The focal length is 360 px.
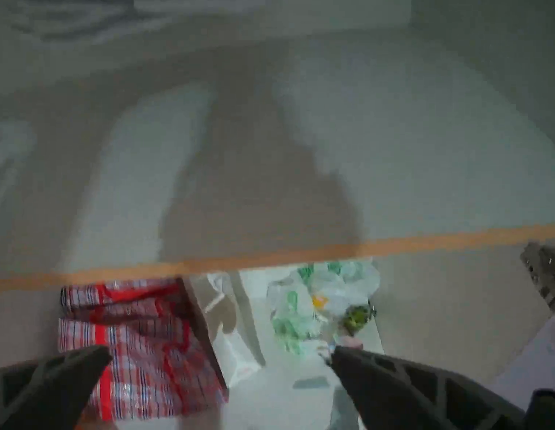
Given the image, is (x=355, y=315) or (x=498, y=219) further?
(x=355, y=315)

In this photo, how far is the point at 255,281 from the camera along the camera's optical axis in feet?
3.538

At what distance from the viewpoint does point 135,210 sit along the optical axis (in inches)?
12.24

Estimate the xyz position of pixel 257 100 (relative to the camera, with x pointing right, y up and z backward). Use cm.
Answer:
(-2.3, 14.5, -45.5)

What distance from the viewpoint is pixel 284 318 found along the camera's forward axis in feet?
3.326

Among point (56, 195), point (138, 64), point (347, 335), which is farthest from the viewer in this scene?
point (347, 335)

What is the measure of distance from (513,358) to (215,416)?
0.745m

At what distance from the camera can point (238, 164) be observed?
0.350 m

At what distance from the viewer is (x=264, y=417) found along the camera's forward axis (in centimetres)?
87.7

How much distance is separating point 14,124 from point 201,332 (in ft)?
2.063

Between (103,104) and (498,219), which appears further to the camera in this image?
(103,104)

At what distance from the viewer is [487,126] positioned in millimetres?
368

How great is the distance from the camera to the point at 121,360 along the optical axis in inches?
31.87

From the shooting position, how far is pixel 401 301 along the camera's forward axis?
2.751 ft

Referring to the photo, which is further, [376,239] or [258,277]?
[258,277]

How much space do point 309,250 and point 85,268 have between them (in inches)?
6.95

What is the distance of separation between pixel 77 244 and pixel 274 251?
17.2cm

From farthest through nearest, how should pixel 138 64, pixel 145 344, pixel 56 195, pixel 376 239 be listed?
pixel 145 344, pixel 138 64, pixel 56 195, pixel 376 239

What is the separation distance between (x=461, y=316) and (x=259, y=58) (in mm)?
517

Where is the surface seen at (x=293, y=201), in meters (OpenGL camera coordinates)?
(0.014, 0.012, -0.302)

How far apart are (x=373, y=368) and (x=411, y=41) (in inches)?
24.07

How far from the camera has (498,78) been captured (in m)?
0.425

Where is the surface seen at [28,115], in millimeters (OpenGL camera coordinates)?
(-409, 175, -529)
